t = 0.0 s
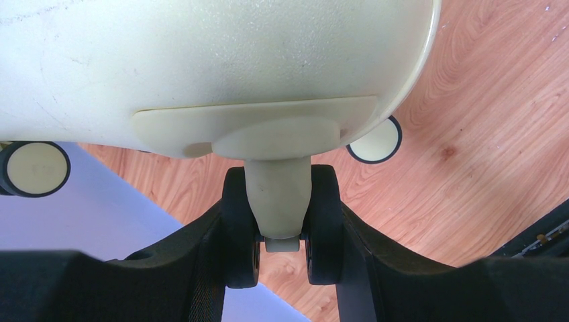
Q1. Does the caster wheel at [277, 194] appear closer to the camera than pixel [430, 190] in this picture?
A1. Yes.

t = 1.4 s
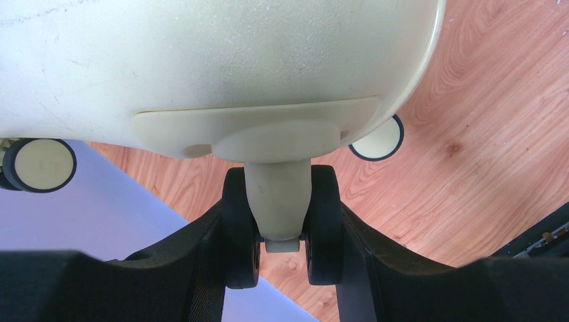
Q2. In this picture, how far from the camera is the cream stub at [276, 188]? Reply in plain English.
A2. 9.7 cm.

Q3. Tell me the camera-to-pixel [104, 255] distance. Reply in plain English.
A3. Somewhere near 45.0 cm.

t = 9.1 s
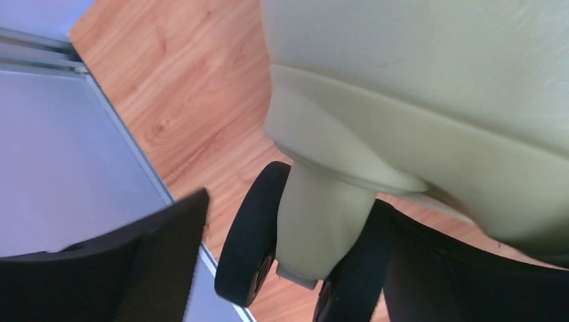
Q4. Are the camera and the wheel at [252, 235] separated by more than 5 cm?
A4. Yes.

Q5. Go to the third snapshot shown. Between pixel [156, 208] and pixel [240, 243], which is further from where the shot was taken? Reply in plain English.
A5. I think pixel [156, 208].

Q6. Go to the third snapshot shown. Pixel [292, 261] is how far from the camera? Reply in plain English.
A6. Its depth is about 9.2 cm.

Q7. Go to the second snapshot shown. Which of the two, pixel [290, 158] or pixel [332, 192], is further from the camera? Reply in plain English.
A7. pixel [332, 192]

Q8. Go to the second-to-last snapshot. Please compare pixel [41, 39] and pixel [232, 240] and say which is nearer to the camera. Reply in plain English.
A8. Pixel [41, 39], by the look of it.

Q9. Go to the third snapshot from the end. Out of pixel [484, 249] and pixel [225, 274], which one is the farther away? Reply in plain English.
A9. Pixel [484, 249] is more distant.

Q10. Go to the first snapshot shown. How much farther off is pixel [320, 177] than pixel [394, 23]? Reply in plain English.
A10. 4.9 cm.

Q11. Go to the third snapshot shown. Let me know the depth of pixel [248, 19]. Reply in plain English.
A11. Depth: 27.7 cm.

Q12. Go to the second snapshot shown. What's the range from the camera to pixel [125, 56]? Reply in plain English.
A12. Its depth is about 6.5 cm.

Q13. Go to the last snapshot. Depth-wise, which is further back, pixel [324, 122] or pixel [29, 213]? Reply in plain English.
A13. Farther: pixel [29, 213]

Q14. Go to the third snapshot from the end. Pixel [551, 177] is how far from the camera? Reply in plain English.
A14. I'd say 28.2 cm.

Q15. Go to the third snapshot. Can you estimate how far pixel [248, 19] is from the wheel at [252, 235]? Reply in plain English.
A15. 24.6 cm

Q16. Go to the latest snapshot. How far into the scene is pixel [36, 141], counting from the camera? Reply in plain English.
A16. I'd estimate 29.2 cm.

